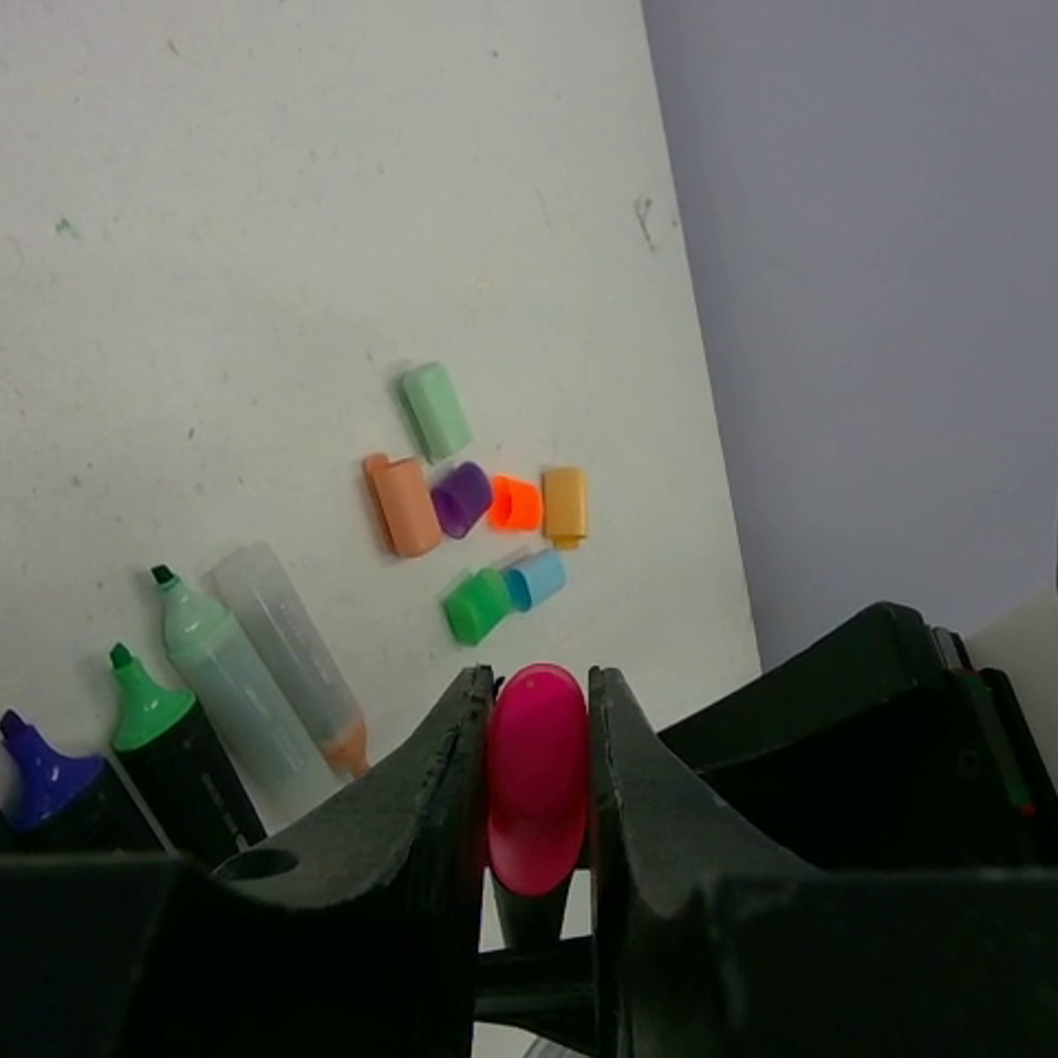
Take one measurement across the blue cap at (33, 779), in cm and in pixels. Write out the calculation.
Real span ≈ 2.0 cm
Opposite edges: (13, 821), (50, 748)
Span in pixels = √((50 - 13)² + (821 - 748)²) = 82 px
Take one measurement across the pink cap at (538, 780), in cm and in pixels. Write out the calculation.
Real span ≈ 3.4 cm
Opposite edges: (536, 666), (541, 893)
Span in pixels = √((541 - 536)² + (893 - 666)²) = 227 px
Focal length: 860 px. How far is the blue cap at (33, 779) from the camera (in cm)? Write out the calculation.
Depth = focal length · real span / span in pixels = 860 · 2.0 / 82 = 21.0 cm
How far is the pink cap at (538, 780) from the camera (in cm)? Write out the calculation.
Depth = focal length · real span / span in pixels = 860 · 3.4 / 227 = 12.9 cm
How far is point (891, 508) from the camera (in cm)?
78.2
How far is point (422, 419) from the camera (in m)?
0.38
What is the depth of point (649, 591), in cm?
60.2
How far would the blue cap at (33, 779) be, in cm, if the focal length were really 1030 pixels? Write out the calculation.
Depth = focal length · real span / span in pixels = 1030 · 2.0 / 82 = 25.1 cm
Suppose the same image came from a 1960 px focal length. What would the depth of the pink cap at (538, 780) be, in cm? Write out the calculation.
Depth = focal length · real span / span in pixels = 1960 · 3.4 / 227 = 29.4 cm
